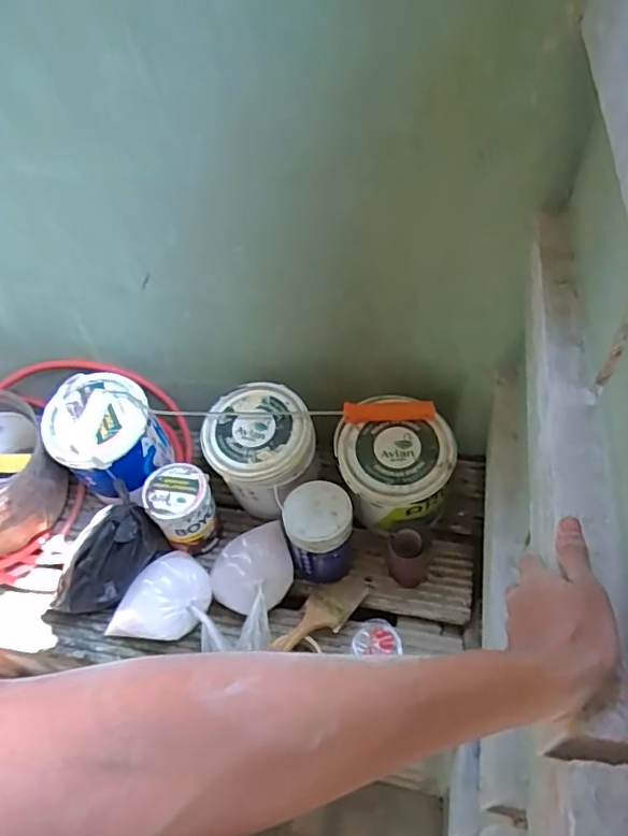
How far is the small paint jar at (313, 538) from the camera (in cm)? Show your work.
Edge pixels: (317, 480), (317, 584)
Real size ~ 17.0 cm
Size in pixels = 584 - 480 = 104 px
Focal length ~ 600 px
Distance from the camera = focal length * real size / size in pixels = 600 * 17.0 / 104 = 98.1 cm
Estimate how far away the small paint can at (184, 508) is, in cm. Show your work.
Edge pixels: (180, 462), (180, 550)
Real size ~ 15.3 cm
Size in pixels = 550 - 462 = 88 px
Distance from the camera = focal length * real size / size in pixels = 600 * 15.3 / 88 = 104.3 cm
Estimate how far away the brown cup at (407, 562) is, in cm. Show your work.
Edge pixels: (408, 527), (408, 589)
Real size ~ 10.1 cm
Size in pixels = 589 - 527 = 62 px
Distance from the camera = focal length * real size / size in pixels = 600 * 10.1 / 62 = 97.7 cm
